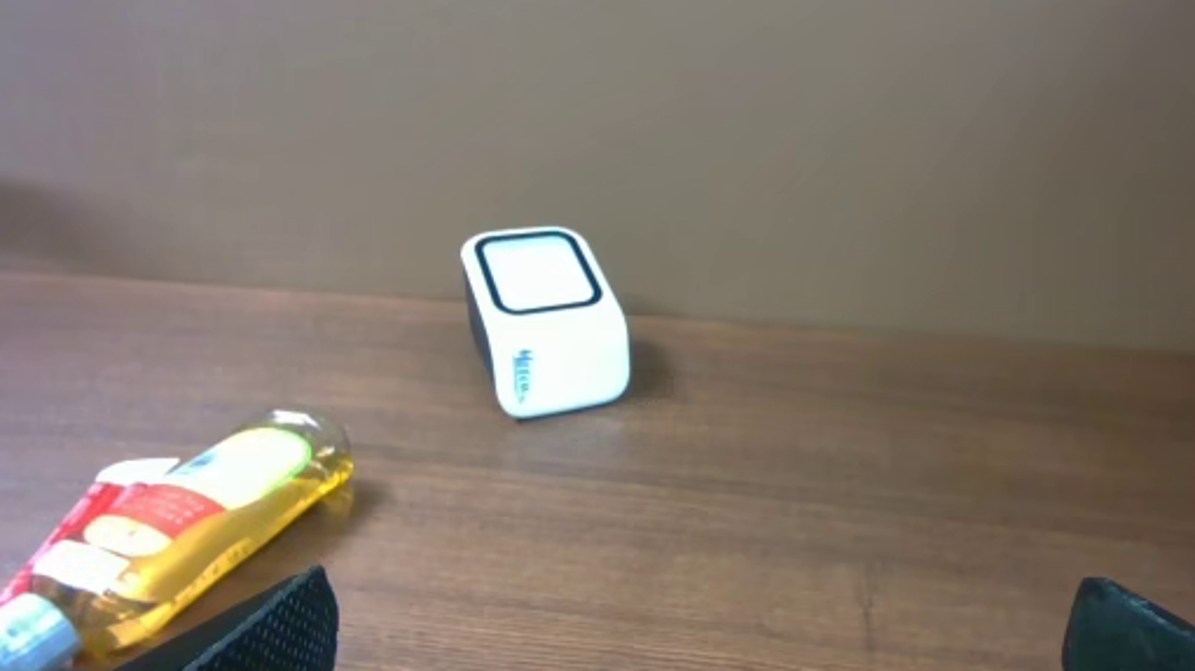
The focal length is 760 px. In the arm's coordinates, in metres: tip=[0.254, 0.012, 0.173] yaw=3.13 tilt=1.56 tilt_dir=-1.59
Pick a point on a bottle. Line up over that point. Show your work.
Bottle: at (125, 569)
Spot straight below the gripper: below the image
Error right in the image ≈ -0.221 m
Error up in the image ≈ 0.157 m
Image right, in the arm's axes = (cos(yaw), sin(yaw)) = (cos(3.13), sin(3.13)) = (-1.000, 0.012)
Image up, in the arm's axes = (-sin(yaw), cos(yaw)) = (-0.012, -1.000)
Move = error right × image right + error up × image up = -0.221 × (-1.000, 0.012) + 0.157 × (-0.012, -1.000) = (0.219, -0.160) m
Goal = tip + move = (0.254, 0.012) + (0.219, -0.160) = (0.473, -0.148) m
Distance to move = √(0.219² + (-0.160)²) = 0.271 m
Lined up before moving (within 0.02 m)? 0.271 ≥ 0.02, so no
